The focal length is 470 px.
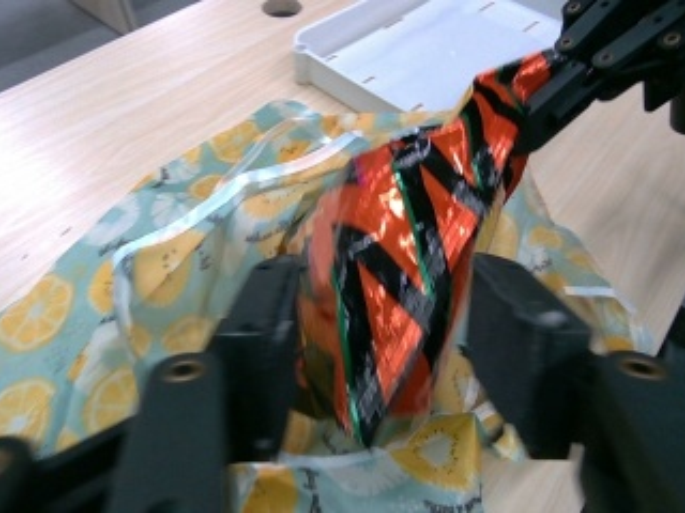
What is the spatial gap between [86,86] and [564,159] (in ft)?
1.627

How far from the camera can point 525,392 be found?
0.254ft

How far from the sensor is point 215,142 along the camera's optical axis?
42.1cm

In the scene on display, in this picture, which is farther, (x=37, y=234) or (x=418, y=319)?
(x=37, y=234)

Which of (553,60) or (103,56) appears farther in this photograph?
(103,56)

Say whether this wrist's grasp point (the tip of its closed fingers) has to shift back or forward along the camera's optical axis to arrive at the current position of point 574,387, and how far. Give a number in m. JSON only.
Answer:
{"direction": "back", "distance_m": 0.039}

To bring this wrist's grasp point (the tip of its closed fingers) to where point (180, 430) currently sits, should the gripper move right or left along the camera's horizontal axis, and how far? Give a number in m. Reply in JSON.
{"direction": "left", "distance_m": 0.031}

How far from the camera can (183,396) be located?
62mm

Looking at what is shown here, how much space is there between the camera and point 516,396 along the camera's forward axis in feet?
0.263

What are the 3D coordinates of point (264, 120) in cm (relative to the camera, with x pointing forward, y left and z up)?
(44.0, 7.4, 12.8)

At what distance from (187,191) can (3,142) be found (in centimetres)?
21.0

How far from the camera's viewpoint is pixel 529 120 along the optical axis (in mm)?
211

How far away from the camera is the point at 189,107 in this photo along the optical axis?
1.561 ft

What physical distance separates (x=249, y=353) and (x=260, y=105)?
0.451m

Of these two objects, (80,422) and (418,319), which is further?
(80,422)

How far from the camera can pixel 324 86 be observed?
0.490 metres

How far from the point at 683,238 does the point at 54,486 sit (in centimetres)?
46.8

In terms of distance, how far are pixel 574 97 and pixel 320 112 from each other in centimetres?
30.4

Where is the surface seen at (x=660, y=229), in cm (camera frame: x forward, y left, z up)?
(39.5, -27.5, 2.3)

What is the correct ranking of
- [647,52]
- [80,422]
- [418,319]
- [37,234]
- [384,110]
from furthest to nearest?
1. [384,110]
2. [37,234]
3. [80,422]
4. [647,52]
5. [418,319]

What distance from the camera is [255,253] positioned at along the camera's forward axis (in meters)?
0.281

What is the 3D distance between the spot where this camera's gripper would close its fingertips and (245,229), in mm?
184

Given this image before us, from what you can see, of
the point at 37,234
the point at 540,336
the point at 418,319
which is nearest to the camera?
the point at 540,336

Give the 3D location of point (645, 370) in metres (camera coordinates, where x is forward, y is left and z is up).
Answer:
(0.066, -0.044, -0.017)

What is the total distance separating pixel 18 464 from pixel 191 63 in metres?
0.549

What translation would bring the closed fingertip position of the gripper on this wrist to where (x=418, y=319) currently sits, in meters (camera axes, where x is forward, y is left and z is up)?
(0.027, -0.012, -0.012)

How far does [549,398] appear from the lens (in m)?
0.076
